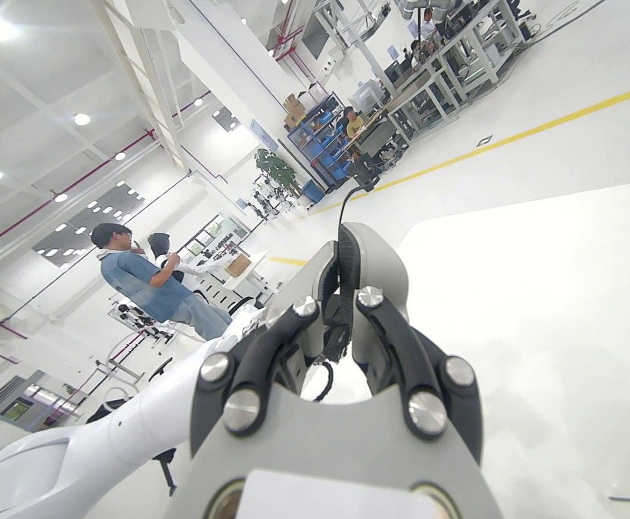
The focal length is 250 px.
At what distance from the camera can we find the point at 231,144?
254.99 inches

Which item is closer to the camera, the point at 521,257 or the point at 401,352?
the point at 401,352

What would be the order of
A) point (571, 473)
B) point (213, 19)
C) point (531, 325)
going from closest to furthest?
1. point (571, 473)
2. point (531, 325)
3. point (213, 19)

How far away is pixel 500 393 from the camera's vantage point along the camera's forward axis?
28.8 centimetres

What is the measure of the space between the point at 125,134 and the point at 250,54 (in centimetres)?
361.2

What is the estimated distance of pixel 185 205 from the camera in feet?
20.96

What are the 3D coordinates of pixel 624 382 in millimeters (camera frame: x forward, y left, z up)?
(216, -297, -118)

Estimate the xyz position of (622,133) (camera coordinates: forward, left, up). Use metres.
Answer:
(1.100, -1.658, 0.679)

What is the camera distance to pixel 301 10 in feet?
17.36

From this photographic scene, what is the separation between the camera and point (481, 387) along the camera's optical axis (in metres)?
0.31

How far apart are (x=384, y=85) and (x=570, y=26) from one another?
7.378ft

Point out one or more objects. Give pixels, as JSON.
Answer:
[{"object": "zip tie", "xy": [344, 206]}]

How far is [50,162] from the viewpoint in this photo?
4688 millimetres

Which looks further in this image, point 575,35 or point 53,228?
point 53,228

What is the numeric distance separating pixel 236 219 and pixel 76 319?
12.079 ft

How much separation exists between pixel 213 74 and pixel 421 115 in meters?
3.55

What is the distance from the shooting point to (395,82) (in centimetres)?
366.8

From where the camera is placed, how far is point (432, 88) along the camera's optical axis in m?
3.22
